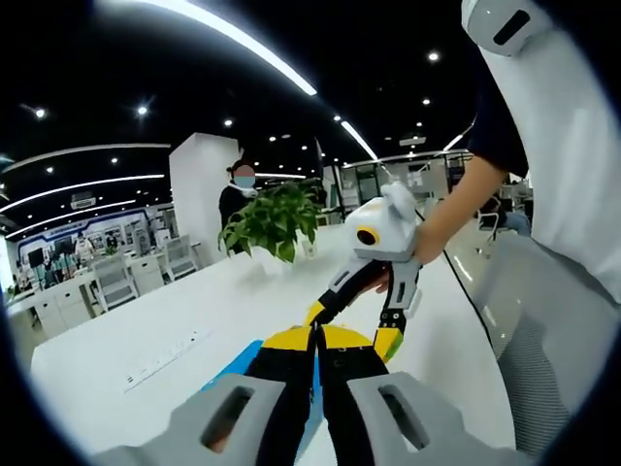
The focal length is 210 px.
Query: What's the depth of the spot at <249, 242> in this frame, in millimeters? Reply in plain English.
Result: The spot at <249, 242> appears at a camera distance of 715 mm.
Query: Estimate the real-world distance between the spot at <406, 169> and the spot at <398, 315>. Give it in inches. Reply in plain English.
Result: The Euclidean distance from the spot at <406, 169> to the spot at <398, 315> measures 231.0 in.
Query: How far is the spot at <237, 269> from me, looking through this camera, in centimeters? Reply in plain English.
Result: The spot at <237, 269> appears at a camera distance of 94.0 cm.
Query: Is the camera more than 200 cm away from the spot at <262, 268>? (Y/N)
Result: N.
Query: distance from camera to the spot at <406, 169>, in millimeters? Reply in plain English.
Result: The estimated depth of the spot at <406, 169> from the camera is 5155 mm.
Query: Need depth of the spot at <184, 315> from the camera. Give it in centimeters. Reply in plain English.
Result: The z-distance from the camera to the spot at <184, 315> is 49.4 cm.
